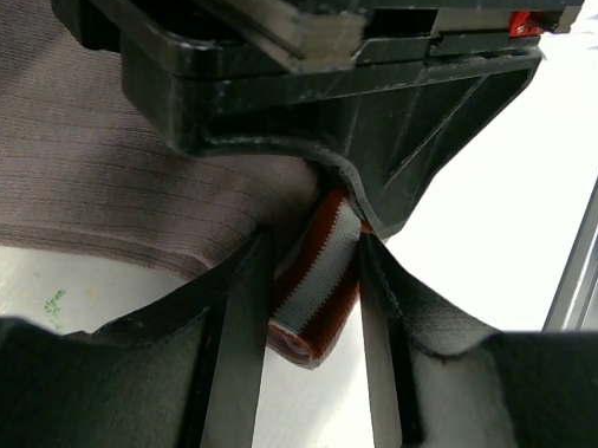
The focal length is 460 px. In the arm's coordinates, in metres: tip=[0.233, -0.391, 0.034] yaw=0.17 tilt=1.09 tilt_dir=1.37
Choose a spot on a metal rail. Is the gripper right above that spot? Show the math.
Metal rail: at (591, 302)
Going straight down, the gripper lands at: (315, 241)
Error right in the picture: about 0.217 m
Error up in the picture: about -0.040 m
Picture right, in the arm's axes = (cos(yaw), sin(yaw)) = (cos(0.17), sin(0.17)) = (0.986, 0.169)
Picture up, in the arm's axes = (-sin(yaw), cos(yaw)) = (-0.169, 0.986)
Move = error right * picture right + error up * picture up = 0.217 * (0.986, 0.169) + (-0.040) * (-0.169, 0.986) = (0.221, -0.003) m
New position = tip + move = (0.233, -0.391) + (0.221, -0.003) = (0.454, -0.394) m
Length of the move = sqrt(0.221^2 + (-0.003)^2) = 0.221 m
Lined up (within 0.02 m)? 0.221 >= 0.02, so no
